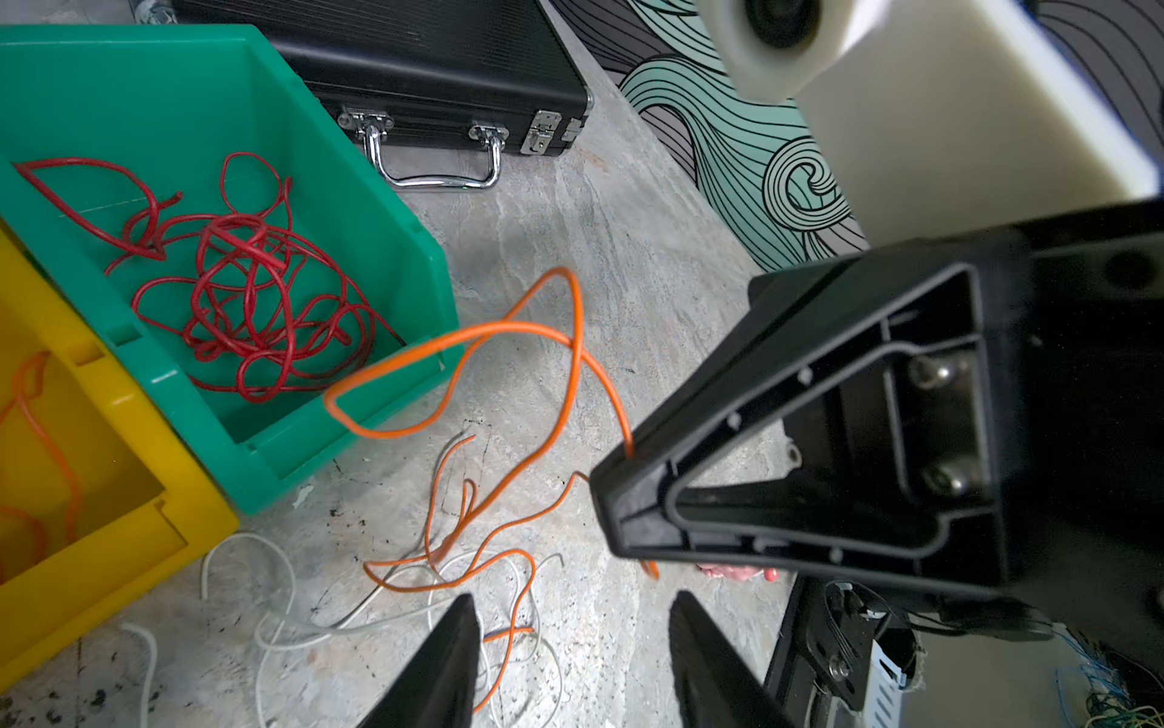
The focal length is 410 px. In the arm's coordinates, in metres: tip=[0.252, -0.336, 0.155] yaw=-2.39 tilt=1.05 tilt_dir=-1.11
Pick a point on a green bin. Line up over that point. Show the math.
Green bin: at (158, 82)
Where the gripper would land: (436, 619)
Offset right in the image: about -0.166 m
Offset up in the image: about 0.194 m
Image right, in the arm's axes = (cos(yaw), sin(yaw)) = (cos(-2.39), sin(-2.39)) = (-0.731, -0.683)
Image up, in the arm's axes = (-sin(yaw), cos(yaw)) = (0.683, -0.731)
Move = offset right * image right + offset up * image up = -0.166 * (-0.731, -0.683) + 0.194 * (0.683, -0.731) = (0.254, -0.028) m
Target = tip + move = (0.252, -0.336) + (0.254, -0.028) = (0.506, -0.364) m
Length of the move = sqrt(0.254^2 + (-0.028)^2) = 0.256 m
Already lined up (within 0.02 m)? 0.256 >= 0.02, so no
